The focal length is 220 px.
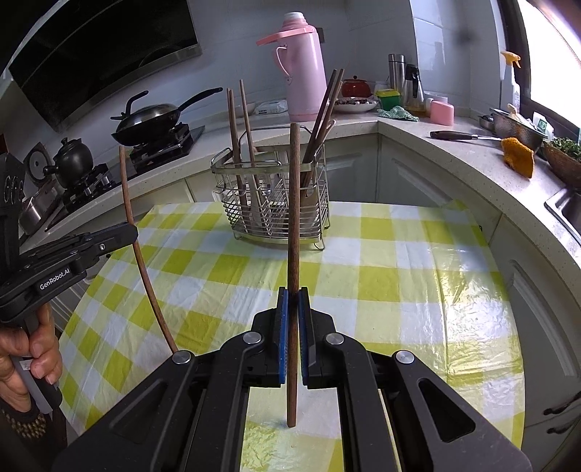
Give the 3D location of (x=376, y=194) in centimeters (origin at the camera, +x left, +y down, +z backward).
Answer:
(-30.0, -16.1, -74.9)

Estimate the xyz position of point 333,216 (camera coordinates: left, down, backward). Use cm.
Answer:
(-7.6, -4.2, -40.4)

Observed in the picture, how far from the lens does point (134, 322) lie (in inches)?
11.12

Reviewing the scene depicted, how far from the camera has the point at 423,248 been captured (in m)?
0.313

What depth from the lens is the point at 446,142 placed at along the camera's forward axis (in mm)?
391

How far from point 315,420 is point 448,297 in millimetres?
227

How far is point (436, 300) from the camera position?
0.244 meters

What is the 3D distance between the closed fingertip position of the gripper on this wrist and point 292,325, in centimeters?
1.7

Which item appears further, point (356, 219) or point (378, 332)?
point (356, 219)

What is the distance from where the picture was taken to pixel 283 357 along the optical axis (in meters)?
0.075

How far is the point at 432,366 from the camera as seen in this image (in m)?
0.185

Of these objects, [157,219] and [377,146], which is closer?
[157,219]

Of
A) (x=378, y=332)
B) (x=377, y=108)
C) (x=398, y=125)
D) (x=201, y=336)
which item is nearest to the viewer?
(x=378, y=332)

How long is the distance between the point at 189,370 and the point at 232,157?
33.9cm

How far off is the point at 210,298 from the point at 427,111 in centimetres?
80.5

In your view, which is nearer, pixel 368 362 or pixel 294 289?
pixel 368 362

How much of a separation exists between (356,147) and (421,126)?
0.216 meters

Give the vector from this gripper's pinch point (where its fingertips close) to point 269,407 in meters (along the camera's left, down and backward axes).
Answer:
(0.025, 0.140, -0.057)

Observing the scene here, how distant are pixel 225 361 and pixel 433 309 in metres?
0.271

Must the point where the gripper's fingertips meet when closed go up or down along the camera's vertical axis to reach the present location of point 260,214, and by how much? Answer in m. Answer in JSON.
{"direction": "up", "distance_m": 0.075}

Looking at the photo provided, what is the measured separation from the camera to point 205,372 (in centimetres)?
6.7

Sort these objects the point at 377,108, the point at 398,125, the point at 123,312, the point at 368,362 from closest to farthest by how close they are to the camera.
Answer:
the point at 368,362 → the point at 123,312 → the point at 398,125 → the point at 377,108

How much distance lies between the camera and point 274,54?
0.459 meters

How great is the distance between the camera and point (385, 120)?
1.787 ft

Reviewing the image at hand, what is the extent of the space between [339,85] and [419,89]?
1.701 feet

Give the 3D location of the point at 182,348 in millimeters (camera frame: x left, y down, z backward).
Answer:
(145, 144, -248)

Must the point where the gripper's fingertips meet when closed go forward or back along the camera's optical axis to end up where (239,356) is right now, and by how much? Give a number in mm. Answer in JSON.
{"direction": "back", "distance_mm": 60}
